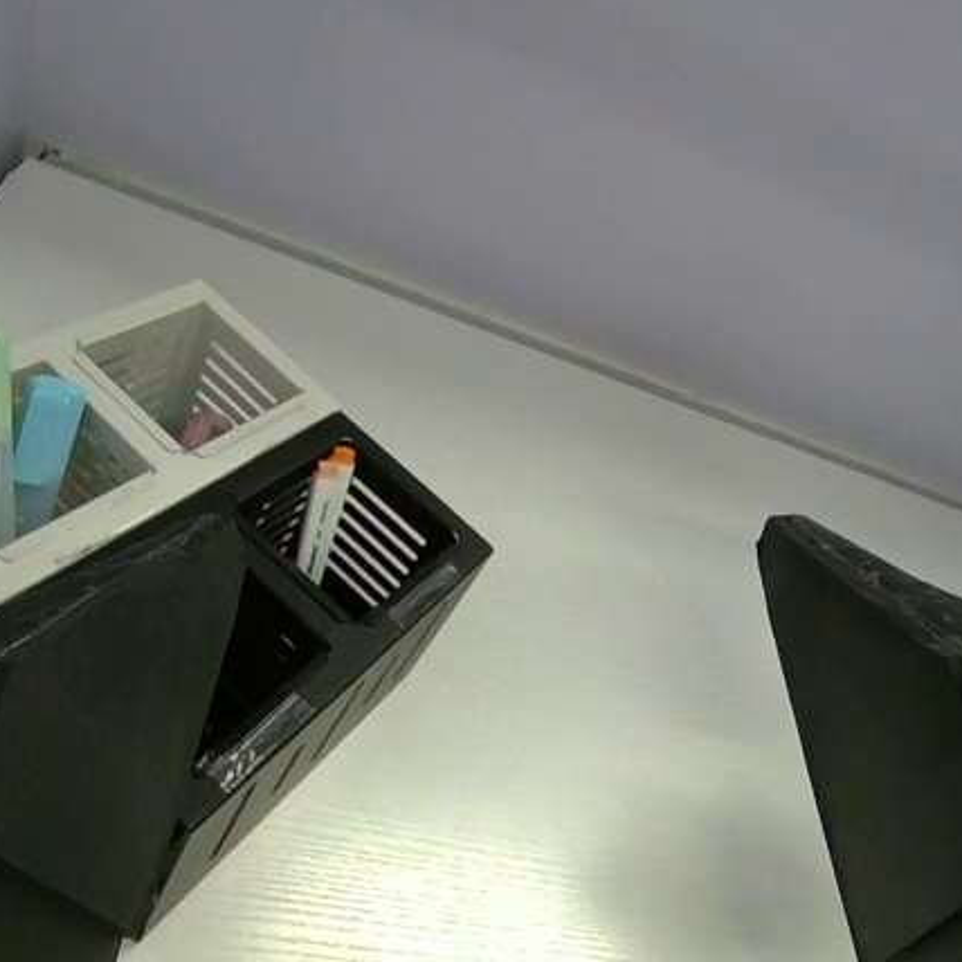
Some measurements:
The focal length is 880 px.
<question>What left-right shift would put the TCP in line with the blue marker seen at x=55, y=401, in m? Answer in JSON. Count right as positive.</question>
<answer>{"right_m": -0.193}</answer>
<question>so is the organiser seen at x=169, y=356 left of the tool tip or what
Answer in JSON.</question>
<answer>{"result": true}</answer>
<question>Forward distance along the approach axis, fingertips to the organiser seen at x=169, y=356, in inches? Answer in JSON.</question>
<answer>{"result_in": 9.5}</answer>
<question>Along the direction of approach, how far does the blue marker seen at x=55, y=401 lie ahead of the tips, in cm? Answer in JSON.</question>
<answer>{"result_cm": 16.0}</answer>
